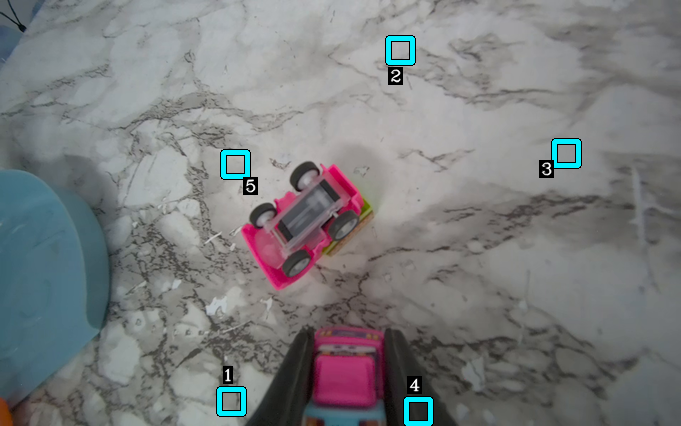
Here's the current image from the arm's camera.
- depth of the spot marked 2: 5.3 inches
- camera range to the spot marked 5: 5.5 inches
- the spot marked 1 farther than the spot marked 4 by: 1.8 inches
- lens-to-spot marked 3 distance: 4.0 inches
